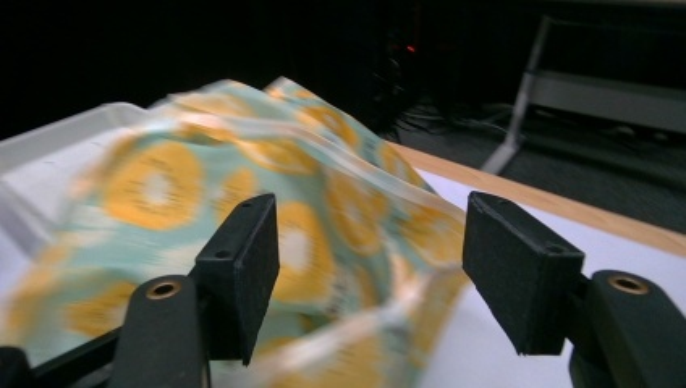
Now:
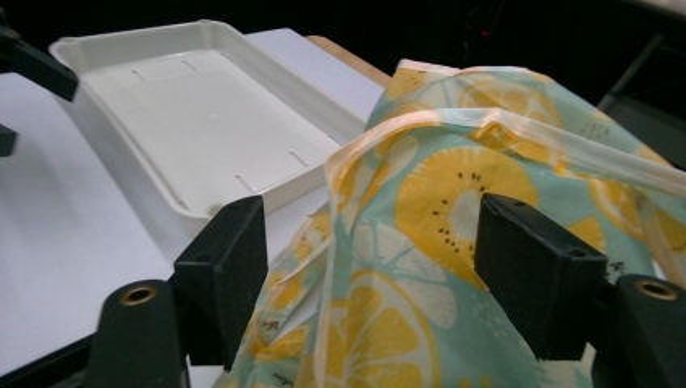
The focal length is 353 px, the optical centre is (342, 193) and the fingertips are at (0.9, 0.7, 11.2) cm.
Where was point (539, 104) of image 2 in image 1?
[234, 103]
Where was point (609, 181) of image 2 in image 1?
[262, 142]
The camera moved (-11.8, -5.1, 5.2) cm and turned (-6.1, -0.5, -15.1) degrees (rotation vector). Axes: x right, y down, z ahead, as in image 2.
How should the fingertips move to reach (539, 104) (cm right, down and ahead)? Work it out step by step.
Match in image 1: (234, 103)
Lens distortion: small
Without the rotation = (234, 103) rotated by (6.1, 0.5, 15.1) degrees = (266, 36)
Disparity in x = 266 - 539 = -273 px
Pixels from centre = 266 - 342 = -76 px
Depth = (focal length · move right - pixels from centre · move ahead) / disparity = (353 · (-11.8) - (-76) · 5.2) / (-273) = (-4165.4 - (-395.2)) / (-273) = -3770.2 / (-273) = 13.8 cm
Right of the camera = (x - centre x) · depth / focal length = (539 - 342) · 13.8 / 353 = 7.7 cm
Down from the camera = (y - centre y) · depth / focal length = (104 - 193) · 13.8 / 353 = -3.5 cm
From the fingertips = (right, down, depth) - fingertips = (7.7, -3.5, 13.8) - (0.9, 0.7, 11.2) = (6.8, -4.2, 2.6) cm
If I closed now, would that point be between the fingertips? no
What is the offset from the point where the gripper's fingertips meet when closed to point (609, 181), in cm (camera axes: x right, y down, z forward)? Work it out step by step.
Match in image 1: (262, 142)
Lens distortion: small
Without the rotation = (262, 142) rotated by (6.1, 0.5, 15.1) degrees = (285, 84)
Disparity in x = 285 - 609 = -324 px
Pixels from centre = 285 - 342 = -57 px
Depth = (focal length · move right - pixels from centre · move ahead) / disparity = (353 · (-11.8) - (-57) · 5.2) / (-324) = (-4165.4 - (-296.4)) / (-324) = -3869 / (-324) = 11.9 cm
Right of the camera = (x - centre x) · depth / focal length = (609 - 342) · 11.9 / 353 = 9.0 cm
Down from the camera = (y - centre y) · depth / focal length = (181 - 193) · 11.9 / 353 = -0.4 cm
From the fingertips = (right, down, depth) - fingertips = (9.0, -0.4, 11.9) - (0.9, 0.7, 11.2) = (8.1, -1.1, 0.7) cm
If I closed now, would that point be between the fingertips? no
